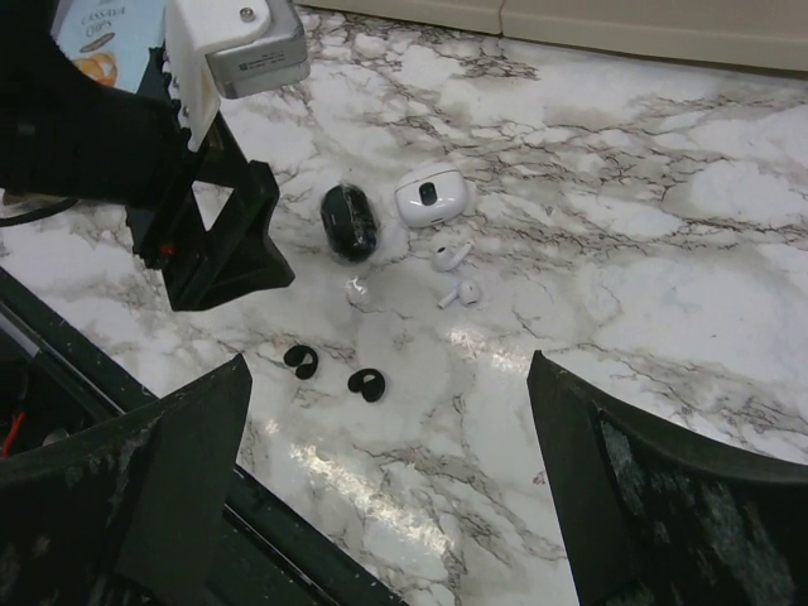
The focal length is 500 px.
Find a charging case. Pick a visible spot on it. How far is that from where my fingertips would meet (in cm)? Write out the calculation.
Where the fingertips would meet: pixel (387, 371), depth: about 14.9 cm
Charging case: pixel (433, 192), depth: about 36.2 cm
Ahead = object depth - fingertip depth = 36.2 - 14.9 = 21.3 cm
Right of the fingertips: about 2.5 cm
Down from the fingertips: about -10.2 cm
Straight-line distance = sqrt(ahead^2 + right^2 + down^2) = sqrt(21.3^2 + 2.5^2 + (-10.2)^2) = 23.7 cm
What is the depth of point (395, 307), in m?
0.37
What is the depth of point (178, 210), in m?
0.26
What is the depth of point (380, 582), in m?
0.32
